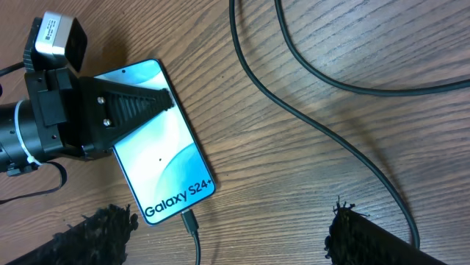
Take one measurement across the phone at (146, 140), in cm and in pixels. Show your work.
Real size ≈ 7.9 cm
Endpoints: (115, 155), (188, 122)
Size in the image = √((188 - 115)² + (155 - 122)²) = 80 px
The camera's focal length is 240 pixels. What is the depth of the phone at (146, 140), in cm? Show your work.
Distance from the camera = focal length · real size / size in the image = 240 · 7.9 / 80 = 23.7 cm
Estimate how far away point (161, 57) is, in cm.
25.8
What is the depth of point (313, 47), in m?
0.193
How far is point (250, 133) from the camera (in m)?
0.232
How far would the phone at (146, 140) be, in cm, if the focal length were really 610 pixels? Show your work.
Distance from the camera = focal length · real size / size in the image = 610 · 7.9 / 80 = 60.2 cm
